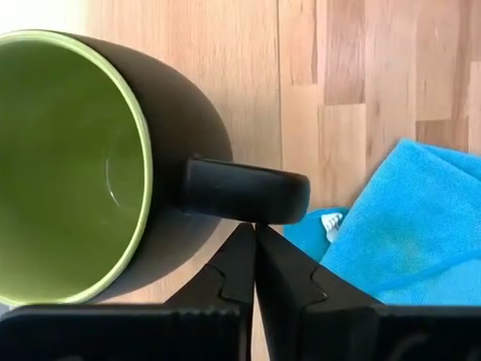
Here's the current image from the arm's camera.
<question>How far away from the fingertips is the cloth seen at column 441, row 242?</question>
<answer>Close to 27 cm.</answer>
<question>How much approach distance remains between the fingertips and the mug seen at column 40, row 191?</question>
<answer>The mug seen at column 40, row 191 is 3 cm ahead.</answer>
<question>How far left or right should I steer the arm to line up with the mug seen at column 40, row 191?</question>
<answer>9 cm left, approximately.</answer>
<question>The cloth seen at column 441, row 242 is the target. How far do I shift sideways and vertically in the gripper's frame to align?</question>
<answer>It's 19 cm right and 10 cm down.</answer>
